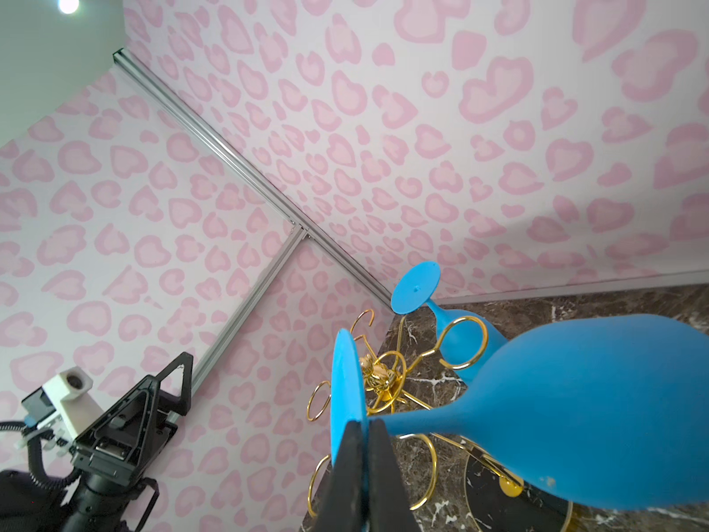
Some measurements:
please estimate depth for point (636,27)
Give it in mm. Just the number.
289
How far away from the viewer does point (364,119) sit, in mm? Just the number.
539
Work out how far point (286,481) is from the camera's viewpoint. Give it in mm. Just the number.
780
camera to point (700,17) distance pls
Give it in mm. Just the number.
265
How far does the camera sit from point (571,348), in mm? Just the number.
126
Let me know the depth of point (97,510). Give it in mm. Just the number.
321
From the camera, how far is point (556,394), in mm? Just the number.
117
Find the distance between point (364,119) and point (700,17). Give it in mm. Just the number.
407
